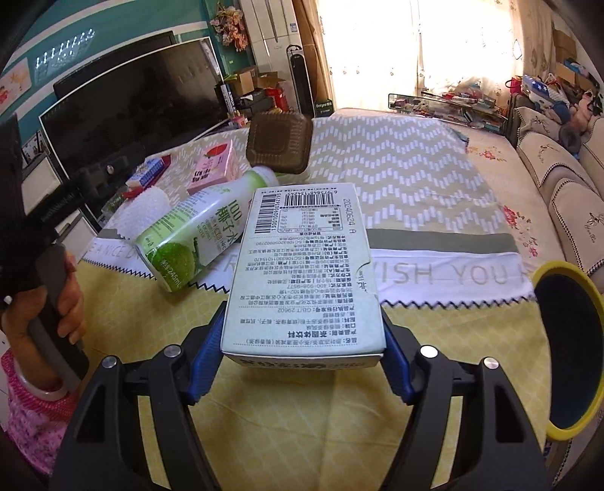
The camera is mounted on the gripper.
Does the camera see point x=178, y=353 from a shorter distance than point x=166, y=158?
yes
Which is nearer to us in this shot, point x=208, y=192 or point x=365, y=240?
It's point x=365, y=240.
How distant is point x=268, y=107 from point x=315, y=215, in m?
The distance is about 2.155 m.
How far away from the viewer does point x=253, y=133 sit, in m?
0.222 m or so.
